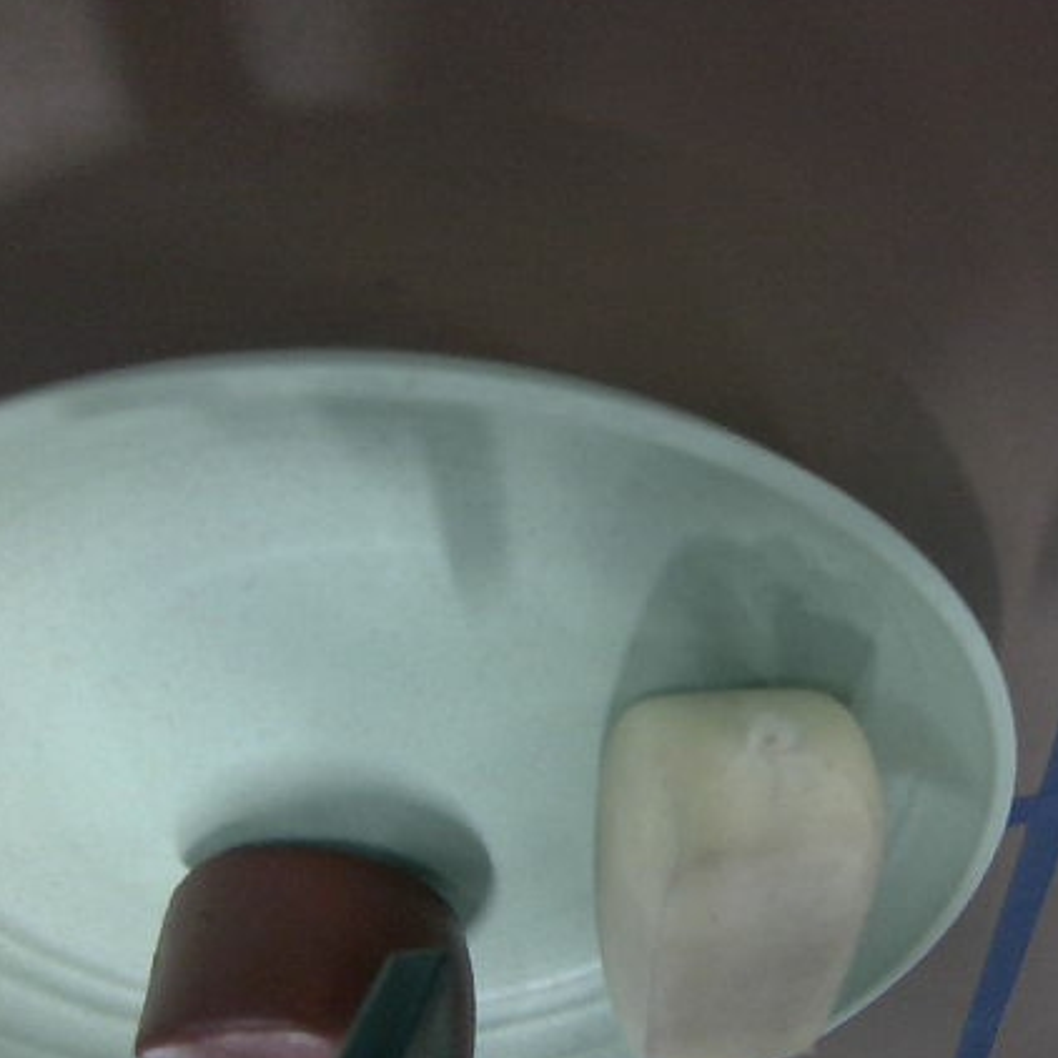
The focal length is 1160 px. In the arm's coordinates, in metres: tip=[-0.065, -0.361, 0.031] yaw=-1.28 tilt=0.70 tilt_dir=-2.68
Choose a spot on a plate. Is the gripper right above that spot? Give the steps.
Plate: pixel (201, 605)
Going straight down, the gripper lands at: (763, 986)
Error right in the image ≈ -0.067 m
Error up in the image ≈ 0.046 m
Image right, in the arm's axes = (cos(yaw), sin(yaw)) = (cos(-1.28), sin(-1.28)) = (0.287, -0.958)
Image up, in the arm's axes = (-sin(yaw), cos(yaw)) = (0.958, 0.287)
Move = error right × image right + error up × image up = -0.067 × (0.287, -0.958) + 0.046 × (0.958, 0.287) = (0.025, 0.077) m
Goal = tip + move = (-0.065, -0.361) + (0.025, 0.077) = (-0.040, -0.284) m
Distance to move = √(0.025² + 0.077²) = 0.081 m
Lined up (within 0.02 m)? 0.081 ≥ 0.02, so no
